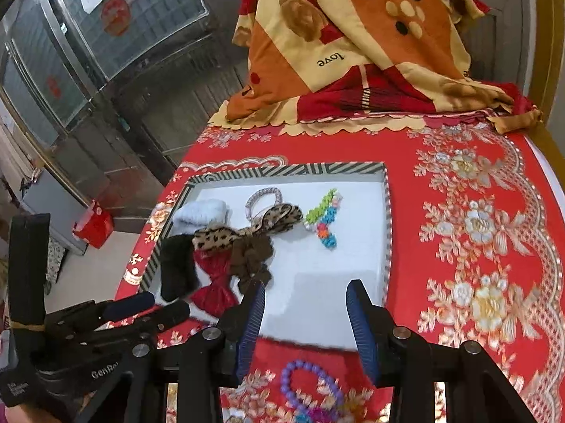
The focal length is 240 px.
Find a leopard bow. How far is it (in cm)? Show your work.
Pixel: (280, 218)
Endpoints: (194, 246), (301, 211)
Size in pixels = sqrt((301 - 194)^2 + (246 - 211)^2) = 113 px
Real size: about 13.8 cm
Depth = focal length * real size / size in pixels = 240 * 13.8 / 113 = 29.3 cm
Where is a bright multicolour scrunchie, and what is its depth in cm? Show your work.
Pixel: (320, 216)
Endpoints: (306, 215), (334, 219)
Size in pixels = sqrt((334 - 306)^2 + (219 - 215)^2) = 28 px
Real size: about 3.7 cm
Depth = focal length * real size / size in pixels = 240 * 3.7 / 28 = 31.7 cm
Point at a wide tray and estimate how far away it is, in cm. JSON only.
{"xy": [304, 311], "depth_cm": 25.5}
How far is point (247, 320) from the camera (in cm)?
9.1
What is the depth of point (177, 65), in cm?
65.2
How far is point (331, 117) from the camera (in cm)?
43.2
